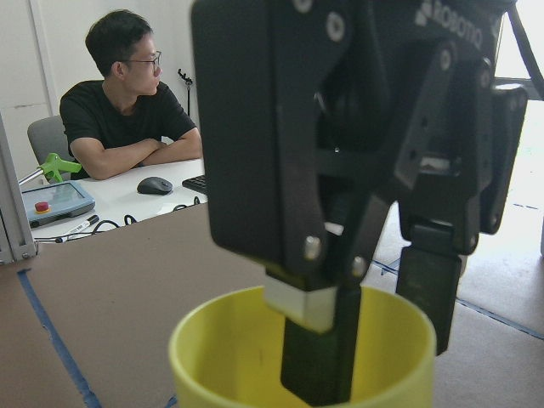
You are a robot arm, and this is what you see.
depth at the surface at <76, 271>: 56.7 cm
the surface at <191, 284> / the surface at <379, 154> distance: 46.1 cm
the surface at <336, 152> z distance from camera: 11.3 cm
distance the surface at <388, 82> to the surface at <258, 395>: 10.9 cm
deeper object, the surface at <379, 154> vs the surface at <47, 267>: the surface at <47, 267>
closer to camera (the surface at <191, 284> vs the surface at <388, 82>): the surface at <388, 82>
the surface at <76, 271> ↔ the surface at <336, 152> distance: 55.4 cm
